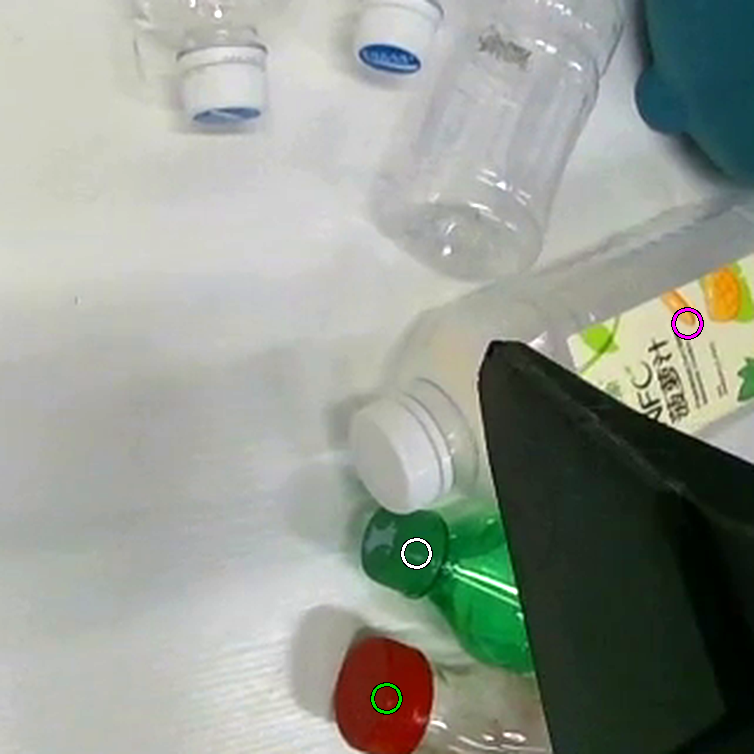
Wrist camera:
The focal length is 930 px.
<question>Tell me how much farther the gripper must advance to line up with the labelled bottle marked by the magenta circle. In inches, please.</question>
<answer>4.5 inches</answer>
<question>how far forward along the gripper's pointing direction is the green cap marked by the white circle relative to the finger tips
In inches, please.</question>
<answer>1.7 inches</answer>
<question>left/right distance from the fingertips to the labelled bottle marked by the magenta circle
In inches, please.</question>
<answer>6.4 inches right</answer>
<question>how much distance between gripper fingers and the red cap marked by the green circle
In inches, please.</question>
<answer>9.1 inches</answer>
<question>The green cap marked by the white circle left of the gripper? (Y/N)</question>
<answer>N</answer>
